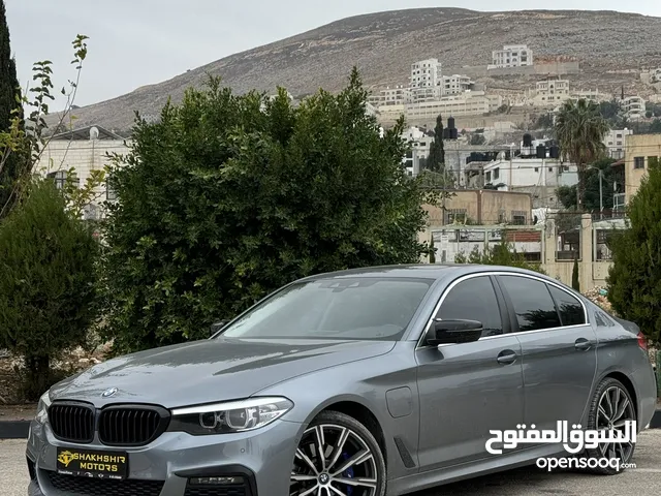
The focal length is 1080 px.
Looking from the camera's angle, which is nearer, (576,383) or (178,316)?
(576,383)

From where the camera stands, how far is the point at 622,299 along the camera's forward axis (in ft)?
42.3

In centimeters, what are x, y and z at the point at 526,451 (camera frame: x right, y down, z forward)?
(130, 135, 716)

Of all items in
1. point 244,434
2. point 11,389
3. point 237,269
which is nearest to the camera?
point 244,434

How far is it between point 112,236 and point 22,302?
4.33 ft

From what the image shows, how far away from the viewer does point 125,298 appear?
1202 centimetres

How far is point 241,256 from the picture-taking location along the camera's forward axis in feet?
38.7

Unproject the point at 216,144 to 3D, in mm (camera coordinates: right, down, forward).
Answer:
(-1287, -1171, 12148)

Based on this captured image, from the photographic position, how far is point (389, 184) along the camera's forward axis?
12445mm

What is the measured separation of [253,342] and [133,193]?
5.81 meters

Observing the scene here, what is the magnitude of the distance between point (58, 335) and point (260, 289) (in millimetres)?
2724

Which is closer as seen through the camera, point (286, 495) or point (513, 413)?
point (286, 495)

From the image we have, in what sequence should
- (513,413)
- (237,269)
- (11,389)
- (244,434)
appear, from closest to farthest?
(244,434), (513,413), (237,269), (11,389)

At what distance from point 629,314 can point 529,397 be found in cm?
615

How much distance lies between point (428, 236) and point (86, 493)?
5825cm

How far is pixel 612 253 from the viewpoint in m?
13.5

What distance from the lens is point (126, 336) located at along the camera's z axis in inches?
478

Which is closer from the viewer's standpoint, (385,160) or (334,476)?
(334,476)

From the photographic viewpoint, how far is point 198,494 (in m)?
5.34

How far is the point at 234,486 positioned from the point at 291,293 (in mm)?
2479

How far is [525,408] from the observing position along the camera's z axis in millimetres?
7105

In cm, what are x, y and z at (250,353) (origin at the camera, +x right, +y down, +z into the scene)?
(-46, 61, 621)

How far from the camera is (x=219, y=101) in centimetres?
1301
